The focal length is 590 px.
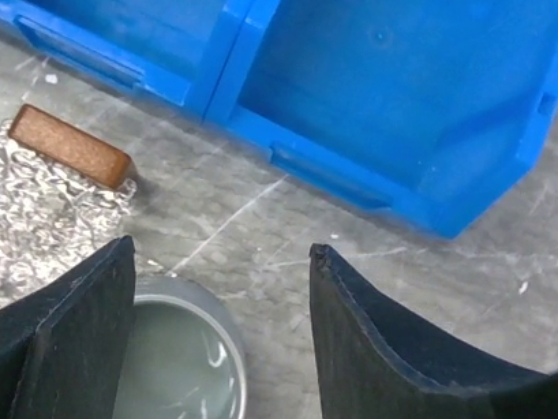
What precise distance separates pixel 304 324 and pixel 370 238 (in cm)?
6.8

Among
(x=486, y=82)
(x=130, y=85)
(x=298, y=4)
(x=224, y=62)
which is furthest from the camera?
(x=298, y=4)

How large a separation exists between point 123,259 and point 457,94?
314mm

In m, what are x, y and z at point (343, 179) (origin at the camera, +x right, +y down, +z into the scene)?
(0.035, -0.017, 0.328)

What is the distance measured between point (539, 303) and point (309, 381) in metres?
0.160

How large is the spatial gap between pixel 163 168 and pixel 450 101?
0.633 ft

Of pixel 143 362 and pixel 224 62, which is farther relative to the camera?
pixel 143 362

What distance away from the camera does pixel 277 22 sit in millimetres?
381

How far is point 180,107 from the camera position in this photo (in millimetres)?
316

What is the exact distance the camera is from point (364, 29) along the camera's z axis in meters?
0.390

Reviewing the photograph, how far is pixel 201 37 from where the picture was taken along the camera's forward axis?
371 millimetres

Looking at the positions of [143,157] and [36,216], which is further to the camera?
[143,157]

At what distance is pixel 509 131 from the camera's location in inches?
11.68

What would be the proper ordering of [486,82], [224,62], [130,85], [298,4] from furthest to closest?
[298,4] > [486,82] > [130,85] > [224,62]

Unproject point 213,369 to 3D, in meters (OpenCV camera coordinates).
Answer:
(-0.040, 0.094, 0.355)

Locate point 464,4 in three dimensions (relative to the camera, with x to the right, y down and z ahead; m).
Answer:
(0.125, -0.139, 0.403)

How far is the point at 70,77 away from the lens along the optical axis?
358mm

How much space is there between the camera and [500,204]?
399 mm

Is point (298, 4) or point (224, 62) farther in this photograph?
point (298, 4)

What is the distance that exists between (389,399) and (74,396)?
0.181 feet

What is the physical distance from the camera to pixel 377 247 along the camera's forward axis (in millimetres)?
383

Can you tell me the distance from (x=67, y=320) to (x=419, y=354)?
0.175 ft

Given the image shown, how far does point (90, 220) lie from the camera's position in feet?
0.965
